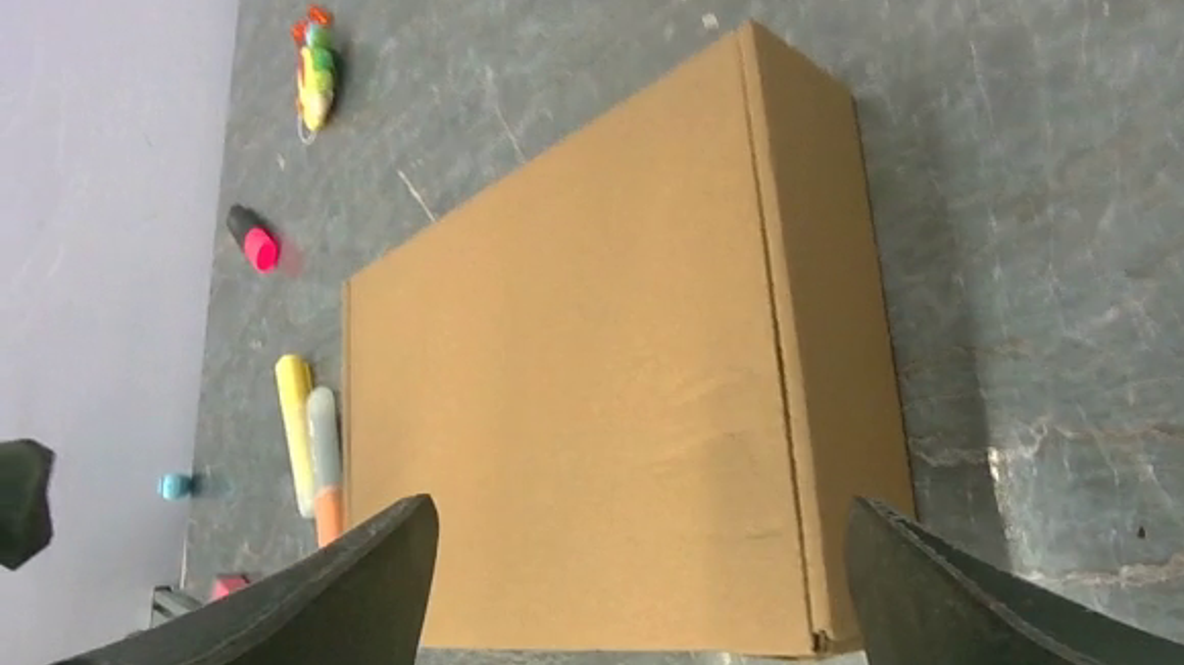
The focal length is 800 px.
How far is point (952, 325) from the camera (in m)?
0.25
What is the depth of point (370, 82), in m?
0.55
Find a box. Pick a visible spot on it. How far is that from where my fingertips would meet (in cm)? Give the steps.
Where the fingertips would meet: pixel (639, 513), depth ≈ 14.9 cm
Box: pixel (627, 364), depth ≈ 25.9 cm
Ahead = object depth - fingertip depth = 25.9 - 14.9 = 11.0 cm
Right of the fingertips ≈ -0.5 cm
Down from the fingertips ≈ -3.3 cm
Straight-line distance = √(ahead² + right² + down²) = √(11.0² + (-0.5)² + (-3.3)²) = 11.5 cm
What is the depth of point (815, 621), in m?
0.20
